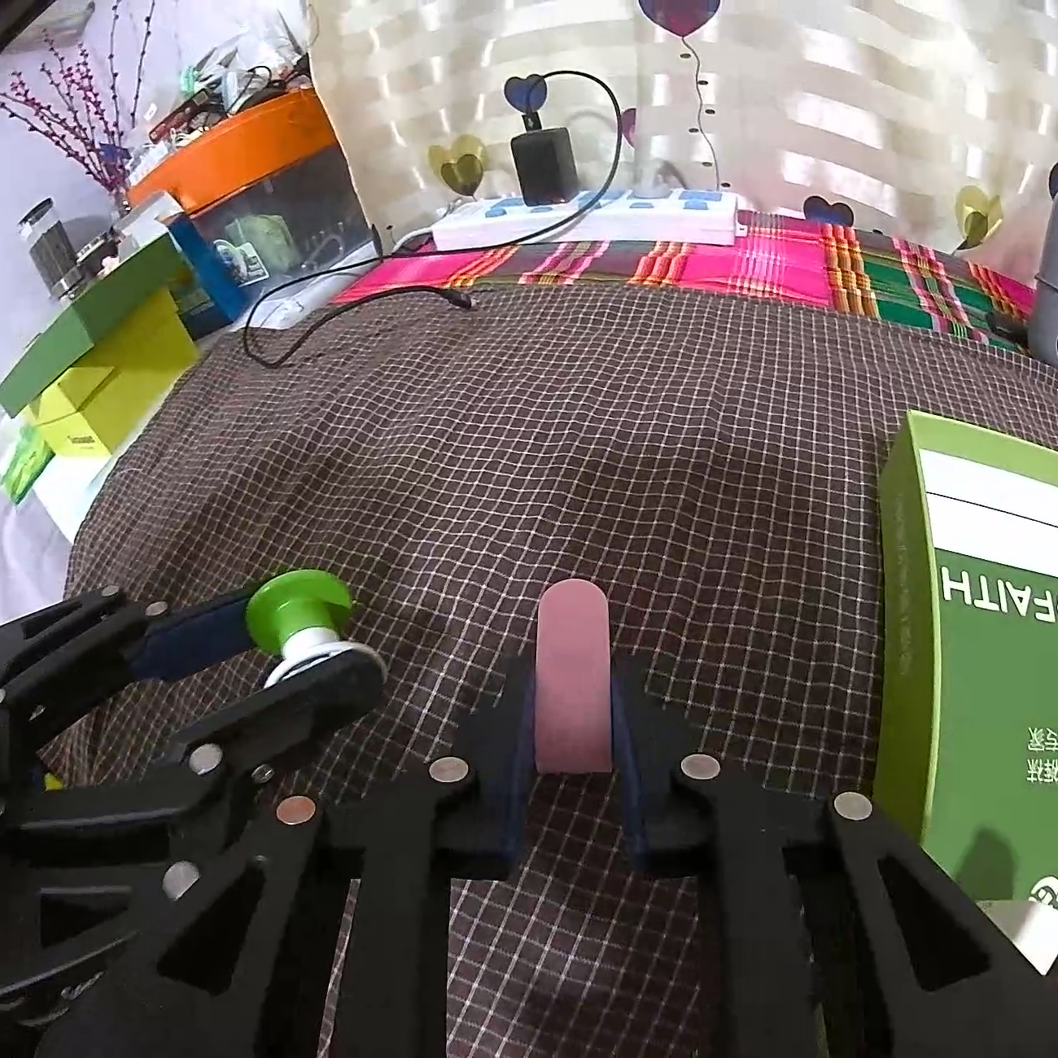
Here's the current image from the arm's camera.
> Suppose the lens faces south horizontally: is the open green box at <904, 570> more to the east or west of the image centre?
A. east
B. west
B. west
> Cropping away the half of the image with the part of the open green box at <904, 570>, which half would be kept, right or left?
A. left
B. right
A. left
